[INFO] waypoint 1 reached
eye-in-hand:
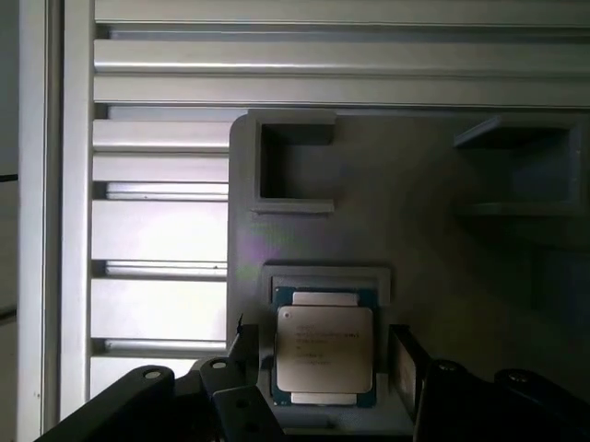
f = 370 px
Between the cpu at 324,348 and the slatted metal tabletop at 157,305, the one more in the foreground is the cpu.
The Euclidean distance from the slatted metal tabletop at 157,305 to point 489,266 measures 16 cm.
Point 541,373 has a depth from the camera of 17 cm.
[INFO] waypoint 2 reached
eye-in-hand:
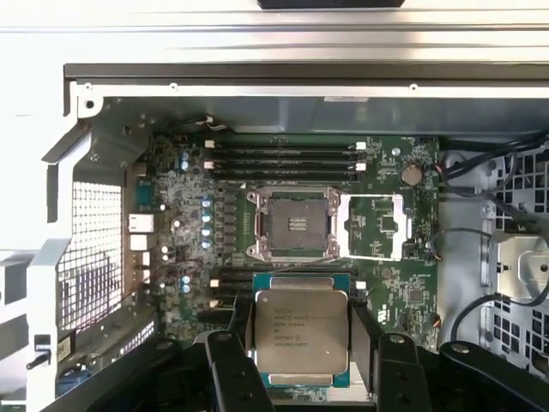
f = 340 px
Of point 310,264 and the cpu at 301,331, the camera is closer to the cpu at 301,331.
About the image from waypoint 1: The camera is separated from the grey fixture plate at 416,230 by 17 cm.
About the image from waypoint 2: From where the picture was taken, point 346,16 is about 19 cm away.
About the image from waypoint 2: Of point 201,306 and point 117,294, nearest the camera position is point 117,294.
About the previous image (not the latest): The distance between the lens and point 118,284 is 18 cm.
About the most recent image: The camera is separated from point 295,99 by 23 cm.
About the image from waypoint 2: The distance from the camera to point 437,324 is 33 cm.
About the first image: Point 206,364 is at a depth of 11 cm.
